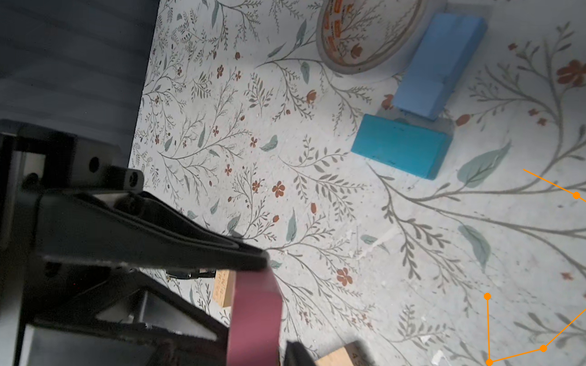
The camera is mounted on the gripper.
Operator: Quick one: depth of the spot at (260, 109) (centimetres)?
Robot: roughly 35.6 cm
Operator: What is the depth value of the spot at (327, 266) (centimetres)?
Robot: roughly 28.2 cm
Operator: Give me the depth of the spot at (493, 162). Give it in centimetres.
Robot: roughly 21.4 cm
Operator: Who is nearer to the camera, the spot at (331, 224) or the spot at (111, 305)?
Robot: the spot at (111, 305)
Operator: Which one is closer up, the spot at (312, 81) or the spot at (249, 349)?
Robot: the spot at (249, 349)
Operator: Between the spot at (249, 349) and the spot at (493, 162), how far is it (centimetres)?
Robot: roughly 19.2 cm
